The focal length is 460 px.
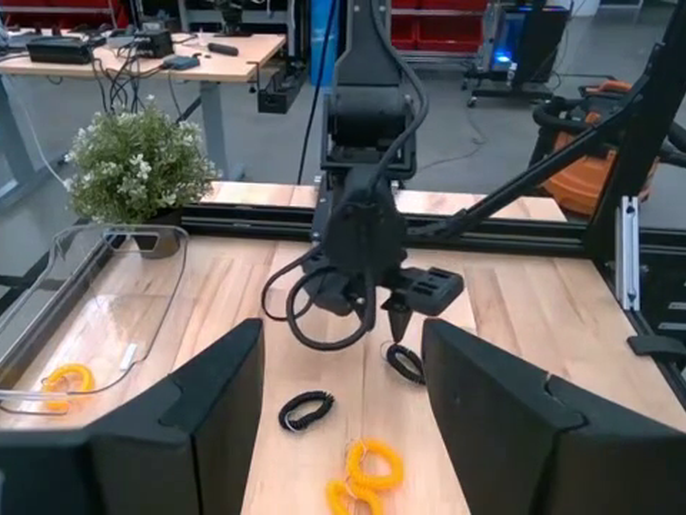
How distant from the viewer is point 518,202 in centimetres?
84.4

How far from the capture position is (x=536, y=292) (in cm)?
65.4

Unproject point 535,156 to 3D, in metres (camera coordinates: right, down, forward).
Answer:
(0.983, -0.519, 2.472)

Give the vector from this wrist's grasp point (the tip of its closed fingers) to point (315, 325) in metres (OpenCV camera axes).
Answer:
(-0.037, 0.066, 0.473)

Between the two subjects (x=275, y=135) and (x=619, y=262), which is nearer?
(x=619, y=262)

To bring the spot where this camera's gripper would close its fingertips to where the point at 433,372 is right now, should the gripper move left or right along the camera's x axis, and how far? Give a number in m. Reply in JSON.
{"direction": "right", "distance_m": 0.018}

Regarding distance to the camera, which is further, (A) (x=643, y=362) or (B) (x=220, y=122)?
(B) (x=220, y=122)

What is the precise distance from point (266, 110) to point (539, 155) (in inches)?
55.88

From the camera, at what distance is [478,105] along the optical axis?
3.774m

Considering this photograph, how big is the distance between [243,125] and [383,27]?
10.071ft

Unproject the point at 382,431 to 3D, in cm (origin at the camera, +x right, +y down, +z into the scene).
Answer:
(3.9, 17.5, 46.7)

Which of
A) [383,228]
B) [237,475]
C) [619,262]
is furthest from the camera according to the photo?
[619,262]

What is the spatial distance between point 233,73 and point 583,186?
1.566 metres

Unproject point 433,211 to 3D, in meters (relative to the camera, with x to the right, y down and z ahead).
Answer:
(0.151, -0.078, 0.800)

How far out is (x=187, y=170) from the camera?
0.613 metres

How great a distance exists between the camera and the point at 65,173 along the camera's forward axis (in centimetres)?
266.2

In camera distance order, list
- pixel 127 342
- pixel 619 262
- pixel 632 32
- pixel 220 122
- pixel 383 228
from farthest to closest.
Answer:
1. pixel 632 32
2. pixel 220 122
3. pixel 619 262
4. pixel 127 342
5. pixel 383 228

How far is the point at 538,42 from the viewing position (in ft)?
11.729

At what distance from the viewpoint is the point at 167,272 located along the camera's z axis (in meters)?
0.656

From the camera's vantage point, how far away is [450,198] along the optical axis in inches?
33.10

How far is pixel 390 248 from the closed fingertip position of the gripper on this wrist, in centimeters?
28.0

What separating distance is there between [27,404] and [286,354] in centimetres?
28.5

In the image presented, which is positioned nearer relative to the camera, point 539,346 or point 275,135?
point 539,346

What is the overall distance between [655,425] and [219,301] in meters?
0.587

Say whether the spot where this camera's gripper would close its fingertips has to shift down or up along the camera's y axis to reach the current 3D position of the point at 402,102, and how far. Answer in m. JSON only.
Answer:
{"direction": "up", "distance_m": 0.153}

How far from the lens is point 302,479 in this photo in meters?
0.421

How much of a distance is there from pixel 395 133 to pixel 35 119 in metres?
3.752
